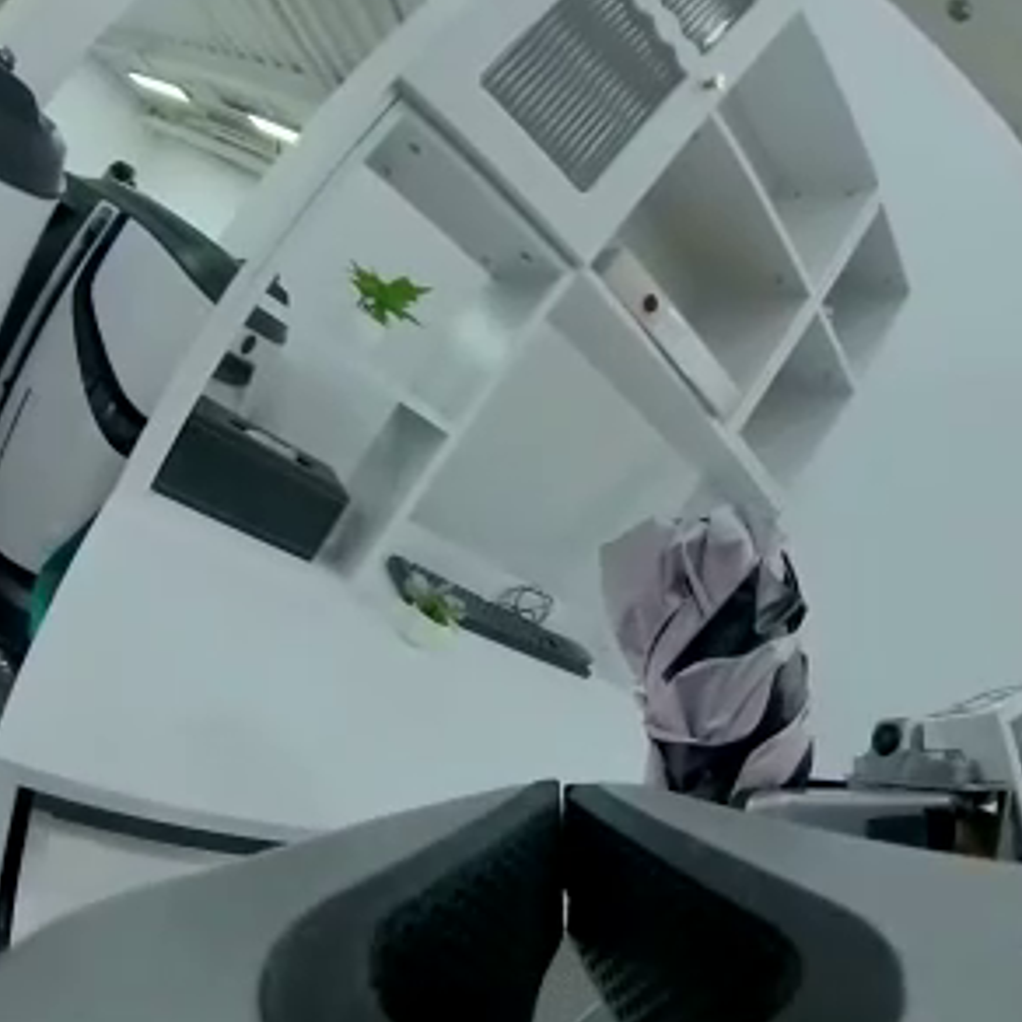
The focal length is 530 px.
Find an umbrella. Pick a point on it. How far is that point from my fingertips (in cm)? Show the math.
Where the fingertips would meet: at (583, 775), depth ≈ 11.0 cm
Umbrella: at (708, 656), depth ≈ 18.4 cm
Ahead = object depth - fingertip depth = 18.4 - 11.0 = 7.4 cm
Right of the fingertips ≈ 5.0 cm
Down from the fingertips ≈ -0.8 cm
Total distance = √(ahead² + right² + down²) = √(7.4² + 5.0² + (-0.8)²) = 9.0 cm
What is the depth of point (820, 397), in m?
1.05
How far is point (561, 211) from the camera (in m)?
0.55
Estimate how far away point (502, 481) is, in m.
1.10
